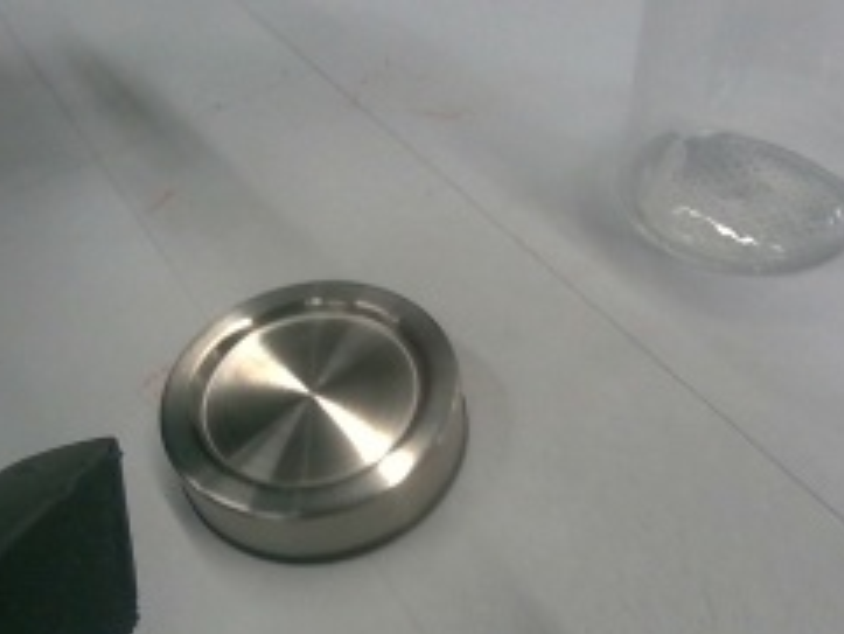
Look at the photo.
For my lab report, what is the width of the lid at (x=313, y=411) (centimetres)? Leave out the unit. 6.9
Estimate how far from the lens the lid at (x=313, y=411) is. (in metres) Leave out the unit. 0.178
